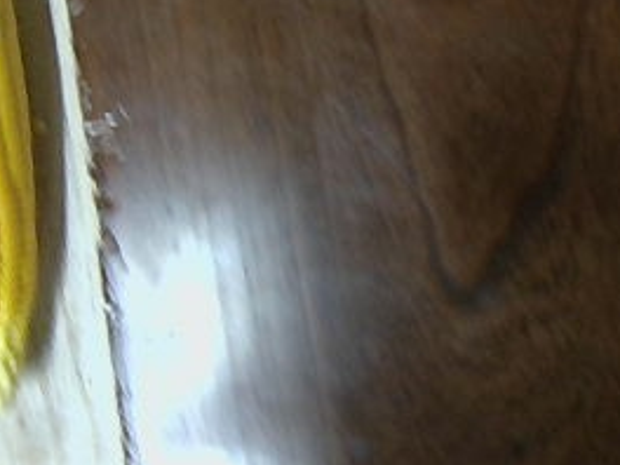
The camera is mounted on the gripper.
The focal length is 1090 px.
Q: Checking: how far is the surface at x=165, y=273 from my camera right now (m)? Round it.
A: That's 0.31 m.
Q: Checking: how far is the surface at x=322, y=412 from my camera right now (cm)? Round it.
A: It's roughly 31 cm from the lens.
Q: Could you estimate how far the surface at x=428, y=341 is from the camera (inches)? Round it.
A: Looks like 12 in.
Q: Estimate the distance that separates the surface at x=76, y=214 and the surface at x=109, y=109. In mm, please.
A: ~97 mm
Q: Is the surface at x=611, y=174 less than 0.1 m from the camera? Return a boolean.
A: false
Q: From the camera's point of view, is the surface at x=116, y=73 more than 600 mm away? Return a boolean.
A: false
